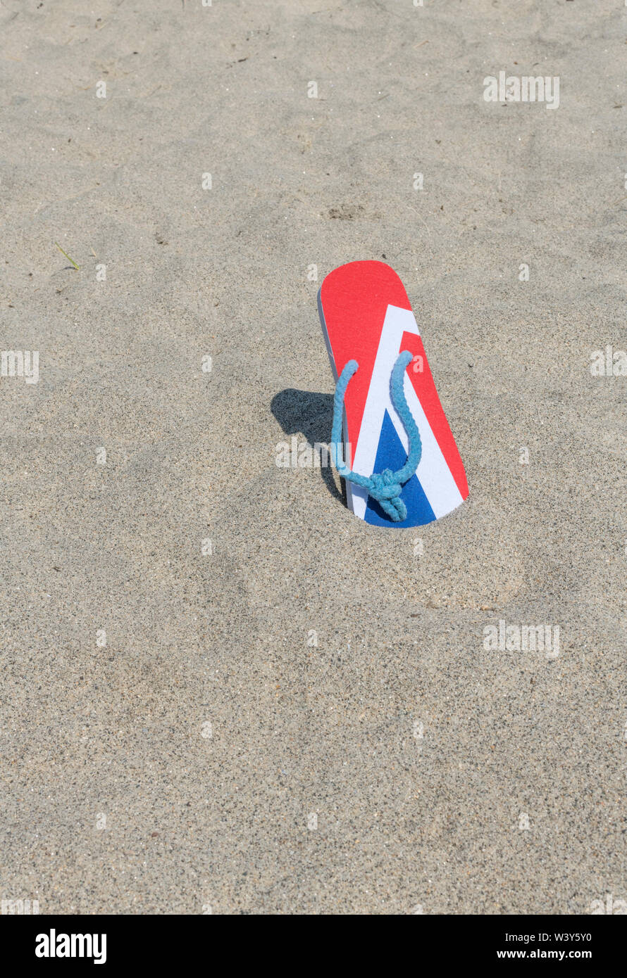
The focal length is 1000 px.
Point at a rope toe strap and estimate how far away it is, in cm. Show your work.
Pixel: (384, 479)
Opposite edges: (355, 360), (392, 521)
Span in pixels = √((392 - 355)² + (521 - 360)²) = 165 px
Physical span ≈ 12.4 cm
Depth = focal length · physical span / span in pixels = 1000 · 12.4 / 165 = 75.2 cm
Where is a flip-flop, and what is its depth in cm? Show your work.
Pixel: (385, 402)
Opposite edges: (354, 261), (416, 525)
Span in pixels = √((416 - 354)² + (525 - 261)²) = 271 px
Physical span ≈ 21.0 cm
Depth = focal length · physical span / span in pixels = 1000 · 21.0 / 271 = 77.5 cm
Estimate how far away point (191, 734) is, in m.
0.678
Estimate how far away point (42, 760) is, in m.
0.673
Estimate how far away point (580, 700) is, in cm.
67.0
